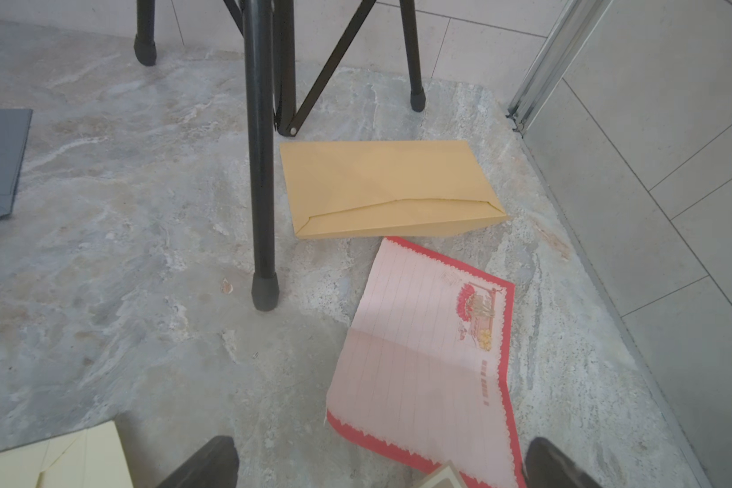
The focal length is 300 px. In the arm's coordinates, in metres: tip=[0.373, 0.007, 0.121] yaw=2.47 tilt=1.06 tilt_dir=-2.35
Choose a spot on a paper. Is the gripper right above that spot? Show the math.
Paper: at (417, 395)
Where the gripper would land: (344, 470)
Offset right in the image ~ 0.048 m
Offset up in the image ~ 0.044 m
Image right, in the arm's axes = (cos(yaw), sin(yaw)) = (cos(2.47), sin(2.47)) = (-0.783, 0.622)
Image up, in the arm's axes = (-sin(yaw), cos(yaw)) = (-0.622, -0.783)
Move = offset right * image right + offset up * image up = 0.048 * (-0.783, 0.622) + 0.044 * (-0.622, -0.783) = (-0.065, -0.005) m
Goal = tip + move = (0.373, 0.007) + (-0.065, -0.005) = (0.308, 0.002) m
Length of the move = sqrt((-0.065)**2 + (-0.005)**2) = 0.065 m
Lined up (within 0.02 m)? 0.065 >= 0.02, so no
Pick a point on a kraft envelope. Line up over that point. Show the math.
Kraft envelope: at (364, 188)
Where the gripper would land: (344, 470)
Offset right in the image ~ 0.004 m
Offset up in the image ~ 0.224 m
Image right, in the arm's axes = (cos(yaw), sin(yaw)) = (cos(2.47), sin(2.47)) = (-0.783, 0.622)
Image up, in the arm's axes = (-sin(yaw), cos(yaw)) = (-0.622, -0.783)
Move = offset right * image right + offset up * image up = 0.004 * (-0.783, 0.622) + 0.224 * (-0.622, -0.783) = (-0.142, -0.173) m
Goal = tip + move = (0.373, 0.007) + (-0.142, -0.173) = (0.231, -0.166) m
Length of the move = sqrt((-0.142)**2 + (-0.173)**2) = 0.224 m
Lined up to begin with (within 0.02 m)? 0.224 >= 0.02, so no
